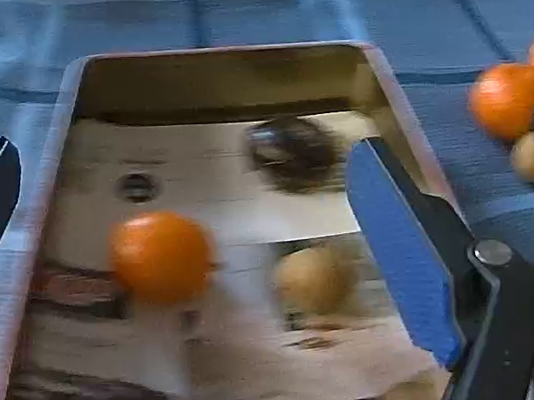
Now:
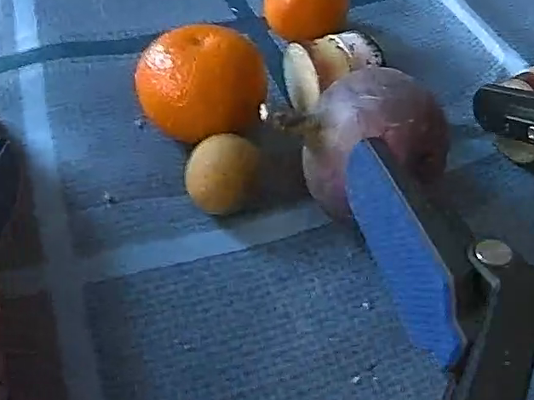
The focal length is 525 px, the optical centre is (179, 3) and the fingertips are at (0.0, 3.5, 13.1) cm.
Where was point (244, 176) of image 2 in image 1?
out of view
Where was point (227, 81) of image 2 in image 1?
out of view
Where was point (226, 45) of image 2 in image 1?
out of view
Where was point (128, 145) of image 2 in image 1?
[465, 142]
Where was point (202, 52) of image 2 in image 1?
[526, 80]
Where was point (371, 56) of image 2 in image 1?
out of view
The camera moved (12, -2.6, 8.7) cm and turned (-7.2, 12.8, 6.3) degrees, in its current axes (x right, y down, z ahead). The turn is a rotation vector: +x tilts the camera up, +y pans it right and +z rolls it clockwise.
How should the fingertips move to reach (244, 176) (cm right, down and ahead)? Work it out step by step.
In image 1: out of view, so can't triangulate
Estimated depth ≈ 15.9 cm
Right of the camera ≈ 2.0 cm
Down from the camera ≈ 5.5 cm
From the fingertips = (right, down, depth) - fingertips = (2.0, 5.5, 15.9) - (0.0, 3.5, 13.1) = (2.0, 2.0, 2.8) cm
If I closed now, would that point be between the fingertips? no
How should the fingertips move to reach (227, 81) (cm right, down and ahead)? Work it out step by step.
In image 1: out of view, so can't triangulate
Estimated depth ≈ 17.6 cm
Right of the camera = (x - centre x) · depth / focal length = (227 - 179) · 17.6 / 525 = 1.6 cm
Down from the camera = (y - centre y) · depth / focal length = (81 - 3) · 17.6 / 525 = 2.6 cm
From the fingertips = (right, down, depth) - fingertips = (1.6, 2.6, 17.6) - (0.0, 3.5, 13.1) = (1.6, -0.9, 4.5) cm
If I closed now, would that point be between the fingertips? no
